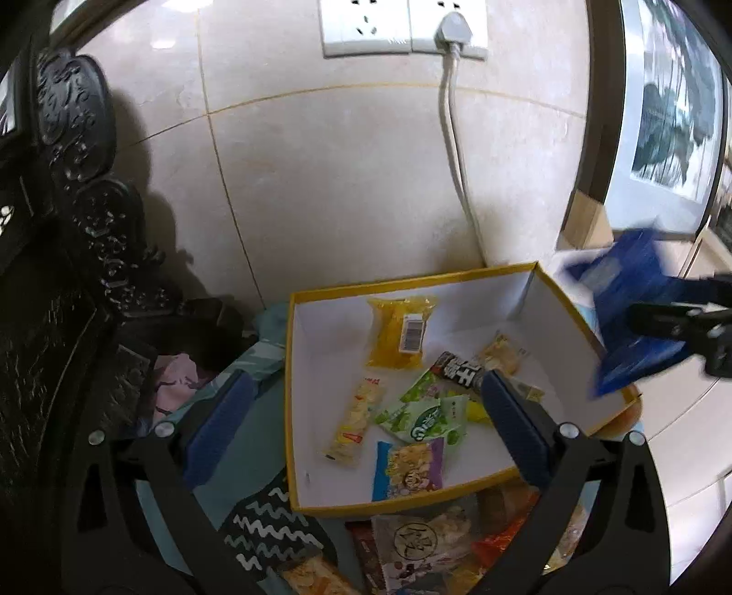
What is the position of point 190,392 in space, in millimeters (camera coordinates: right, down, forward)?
(-252, 145, 331)

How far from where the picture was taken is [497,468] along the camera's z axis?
239mm

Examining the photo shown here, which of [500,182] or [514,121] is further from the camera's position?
[500,182]

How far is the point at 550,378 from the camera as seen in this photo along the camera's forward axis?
309 mm

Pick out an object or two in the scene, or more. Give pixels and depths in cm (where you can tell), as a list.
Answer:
- teal cloth (256, 494): 22.8 cm
- cable (453, 151)
- yellow-rimmed white box (316, 366): 36.1 cm

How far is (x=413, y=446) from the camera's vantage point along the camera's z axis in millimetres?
267

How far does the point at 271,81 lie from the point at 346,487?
42.2 centimetres

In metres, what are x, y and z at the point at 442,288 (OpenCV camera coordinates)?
(0.092, -0.003, 0.326)

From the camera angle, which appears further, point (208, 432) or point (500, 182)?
point (500, 182)

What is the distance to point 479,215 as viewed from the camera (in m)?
0.336

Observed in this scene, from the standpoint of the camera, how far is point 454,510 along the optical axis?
0.200 meters

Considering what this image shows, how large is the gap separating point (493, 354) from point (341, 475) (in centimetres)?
24.1

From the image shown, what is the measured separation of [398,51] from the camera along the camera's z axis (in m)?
0.198

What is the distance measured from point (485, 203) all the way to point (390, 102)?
0.571ft

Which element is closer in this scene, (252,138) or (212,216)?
(252,138)

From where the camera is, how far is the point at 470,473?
0.242 meters

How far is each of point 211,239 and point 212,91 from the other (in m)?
0.186

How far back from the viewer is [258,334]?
35.6 cm
